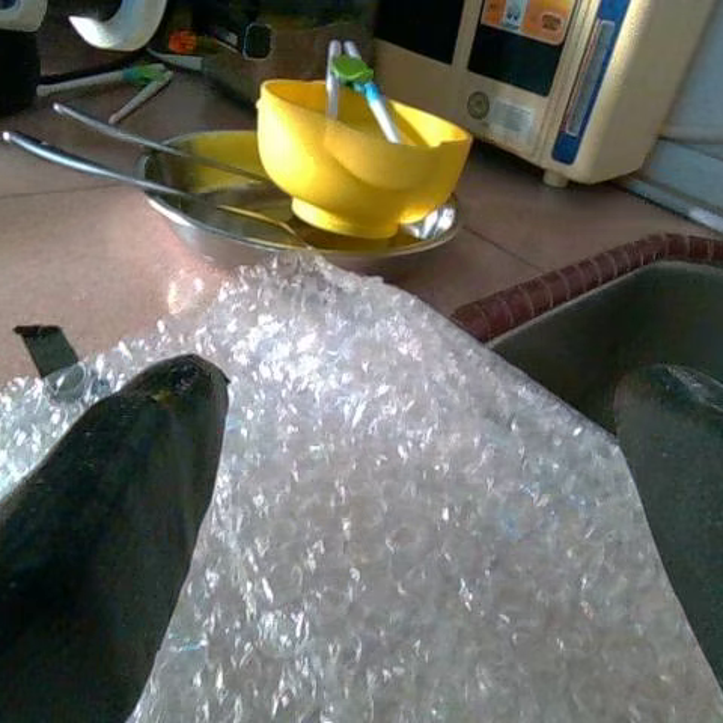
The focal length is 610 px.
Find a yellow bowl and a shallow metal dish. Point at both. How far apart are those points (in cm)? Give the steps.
Yellow bowl: pixel (357, 184), depth ≈ 26.7 cm
Shallow metal dish: pixel (226, 249), depth ≈ 26.4 cm
Offset in the image plane ≈ 6.4 cm
Depth offset = 26.7 - 26.4 = 0.3 cm
Distance = √(offset in the image plane² + depth offset²) = √(6.4² + 0.3²) = 6.4 cm
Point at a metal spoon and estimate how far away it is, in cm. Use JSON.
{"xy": [240, 222], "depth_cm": 30.7}
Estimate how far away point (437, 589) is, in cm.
13.5
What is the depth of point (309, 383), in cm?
18.1
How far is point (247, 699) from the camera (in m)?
0.113
